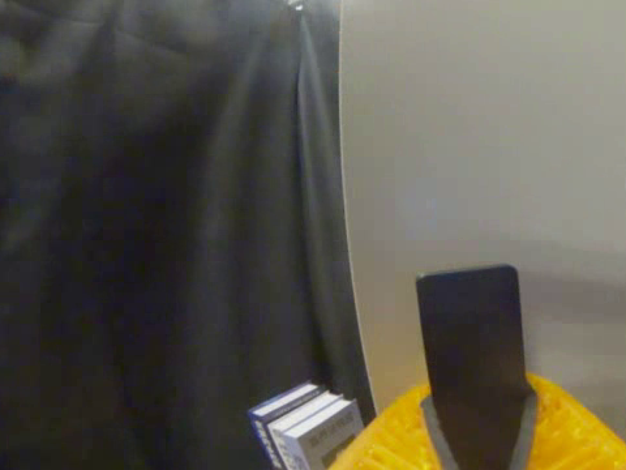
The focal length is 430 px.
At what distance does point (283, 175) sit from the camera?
1.052 meters

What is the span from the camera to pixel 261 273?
98.7 cm

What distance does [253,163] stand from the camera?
0.995 metres

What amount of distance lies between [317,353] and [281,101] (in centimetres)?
72.6

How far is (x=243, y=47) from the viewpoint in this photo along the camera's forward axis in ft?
3.177

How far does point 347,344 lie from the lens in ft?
3.358

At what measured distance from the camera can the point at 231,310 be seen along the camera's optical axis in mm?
923

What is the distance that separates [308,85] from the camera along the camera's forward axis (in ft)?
3.548

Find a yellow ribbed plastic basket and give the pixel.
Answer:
(577, 449)

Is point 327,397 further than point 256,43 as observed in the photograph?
No

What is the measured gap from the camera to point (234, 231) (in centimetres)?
94.7

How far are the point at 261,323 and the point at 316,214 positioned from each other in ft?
1.063

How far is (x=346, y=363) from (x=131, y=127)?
775 mm

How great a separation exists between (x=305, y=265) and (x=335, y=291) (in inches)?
4.30

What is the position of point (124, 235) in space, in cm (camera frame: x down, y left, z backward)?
(0.8, 36.1, -74.4)

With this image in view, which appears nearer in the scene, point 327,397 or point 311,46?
point 327,397

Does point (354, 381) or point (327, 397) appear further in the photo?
point (354, 381)

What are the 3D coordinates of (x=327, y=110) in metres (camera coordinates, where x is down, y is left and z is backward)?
(-0.351, -0.023, -1.039)
